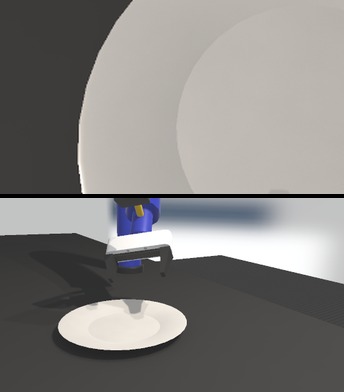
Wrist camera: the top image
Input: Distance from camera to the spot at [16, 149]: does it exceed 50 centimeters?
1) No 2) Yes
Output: 1
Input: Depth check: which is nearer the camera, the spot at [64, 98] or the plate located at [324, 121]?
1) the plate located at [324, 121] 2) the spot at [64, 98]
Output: 1
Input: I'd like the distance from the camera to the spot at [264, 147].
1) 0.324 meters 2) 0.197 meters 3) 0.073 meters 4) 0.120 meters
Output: 2
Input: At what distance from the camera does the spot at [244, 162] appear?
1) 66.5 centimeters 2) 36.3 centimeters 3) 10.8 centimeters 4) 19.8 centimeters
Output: 4
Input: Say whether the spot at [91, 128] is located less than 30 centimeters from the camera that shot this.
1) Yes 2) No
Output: 1
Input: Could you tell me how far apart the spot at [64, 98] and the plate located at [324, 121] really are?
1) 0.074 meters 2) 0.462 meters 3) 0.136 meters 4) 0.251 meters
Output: 3
